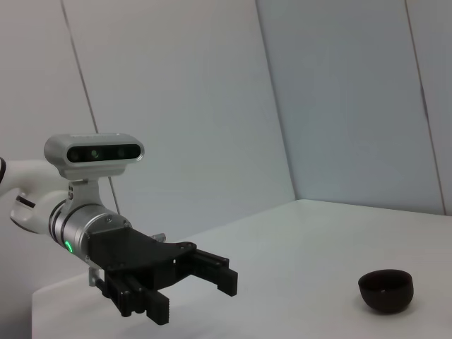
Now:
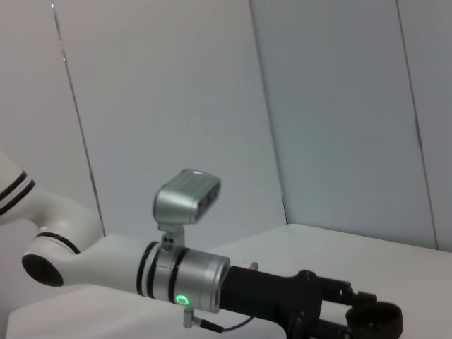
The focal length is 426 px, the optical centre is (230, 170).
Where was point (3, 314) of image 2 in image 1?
[26, 295]
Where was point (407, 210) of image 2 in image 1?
[415, 178]
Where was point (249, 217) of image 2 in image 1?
[259, 194]
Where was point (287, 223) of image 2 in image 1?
[294, 200]
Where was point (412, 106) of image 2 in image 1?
[417, 76]
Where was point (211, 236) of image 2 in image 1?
[222, 214]
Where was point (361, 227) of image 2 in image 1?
[370, 198]
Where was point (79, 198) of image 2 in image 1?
hidden
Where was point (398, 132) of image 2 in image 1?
[404, 102]
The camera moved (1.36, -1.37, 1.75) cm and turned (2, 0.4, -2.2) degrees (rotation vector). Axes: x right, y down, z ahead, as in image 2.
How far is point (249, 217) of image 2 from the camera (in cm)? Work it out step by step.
Same point in image 1: (259, 194)
Lens distortion: small
Without the rotation = (259, 194) rotated by (-2, -0.4, 2.2) degrees = (255, 210)
Shift in y = 210 - 217 = -7 px, too small to triangulate
Depth: about 94.6 cm
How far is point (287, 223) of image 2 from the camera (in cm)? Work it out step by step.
Same point in image 1: (294, 200)
Lens distortion: small
Without the rotation = (294, 200) rotated by (-2, -0.4, 2.2) degrees = (290, 217)
Shift in y = 217 - 223 = -6 px, too small to triangulate
Depth: about 99.0 cm
